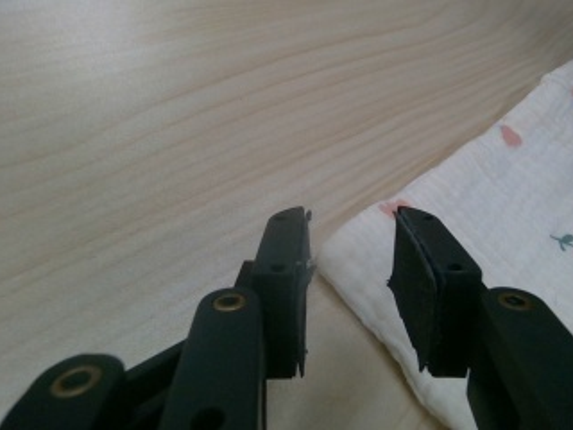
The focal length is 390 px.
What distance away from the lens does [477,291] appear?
71 mm

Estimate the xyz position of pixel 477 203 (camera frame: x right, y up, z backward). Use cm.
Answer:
(8.8, 0.5, -17.4)

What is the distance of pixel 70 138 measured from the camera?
14.0 centimetres

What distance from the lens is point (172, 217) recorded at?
0.441ft

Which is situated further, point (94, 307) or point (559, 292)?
point (559, 292)

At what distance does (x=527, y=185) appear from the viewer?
0.620 ft

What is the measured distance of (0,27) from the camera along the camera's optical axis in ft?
0.513

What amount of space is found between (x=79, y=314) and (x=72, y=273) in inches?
0.50

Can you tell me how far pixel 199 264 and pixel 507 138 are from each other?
0.177 meters

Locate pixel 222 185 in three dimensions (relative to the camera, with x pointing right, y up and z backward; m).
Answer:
(-0.023, 0.011, -0.145)

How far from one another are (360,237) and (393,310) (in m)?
0.029

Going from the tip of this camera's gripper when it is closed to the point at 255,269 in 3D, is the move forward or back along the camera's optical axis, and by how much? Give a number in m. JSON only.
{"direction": "back", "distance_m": 0.037}

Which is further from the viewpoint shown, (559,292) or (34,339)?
(559,292)

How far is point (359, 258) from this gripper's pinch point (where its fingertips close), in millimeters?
28

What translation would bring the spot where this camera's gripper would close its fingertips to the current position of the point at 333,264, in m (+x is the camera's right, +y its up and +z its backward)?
(-0.001, -0.010, -0.025)

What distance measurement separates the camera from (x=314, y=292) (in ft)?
0.436

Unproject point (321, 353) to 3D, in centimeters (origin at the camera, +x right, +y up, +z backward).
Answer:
(1.1, -4.4, -12.3)

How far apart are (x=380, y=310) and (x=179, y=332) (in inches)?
2.54

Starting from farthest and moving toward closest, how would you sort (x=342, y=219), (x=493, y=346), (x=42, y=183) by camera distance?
1. (x=342, y=219)
2. (x=42, y=183)
3. (x=493, y=346)

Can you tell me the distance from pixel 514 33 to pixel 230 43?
21.7 cm

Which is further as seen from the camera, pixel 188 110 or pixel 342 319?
pixel 188 110

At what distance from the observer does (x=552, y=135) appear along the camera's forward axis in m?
0.217

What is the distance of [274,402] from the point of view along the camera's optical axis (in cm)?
11.3

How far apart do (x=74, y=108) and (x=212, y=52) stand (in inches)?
2.55

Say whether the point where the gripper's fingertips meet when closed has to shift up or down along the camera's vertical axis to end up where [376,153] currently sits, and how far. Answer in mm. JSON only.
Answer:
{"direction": "up", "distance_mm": 36}

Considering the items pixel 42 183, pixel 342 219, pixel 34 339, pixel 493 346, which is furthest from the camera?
pixel 342 219

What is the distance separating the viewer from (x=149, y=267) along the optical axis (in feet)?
0.407
